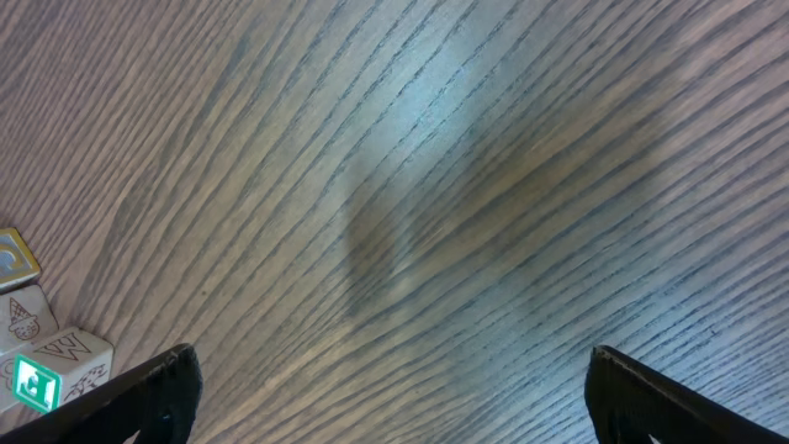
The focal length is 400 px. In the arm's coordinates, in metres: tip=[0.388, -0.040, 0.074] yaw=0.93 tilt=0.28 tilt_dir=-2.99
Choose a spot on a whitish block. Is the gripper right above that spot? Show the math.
Whitish block: at (28, 324)
Spot straight below the gripper: (430, 257)
Gap right in the image ≈ -0.228 m
Gap up in the image ≈ -0.056 m
Image right, in the arm's axes = (cos(yaw), sin(yaw)) = (cos(0.93), sin(0.93)) = (0.598, 0.802)
Image up, in the arm's axes = (-sin(yaw), cos(yaw)) = (-0.802, 0.598)
Move = gap right × image right + gap up × image up = -0.228 × (0.598, 0.802) + (-0.056) × (-0.802, 0.598) = (-0.091, -0.216) m
Target = tip + move = (0.388, -0.040) + (-0.091, -0.216) = (0.297, -0.256) m
Distance to move = √((-0.091)² + (-0.216)²) = 0.234 m
Lined up (within 0.02 m)? 0.234 ≥ 0.02, so no
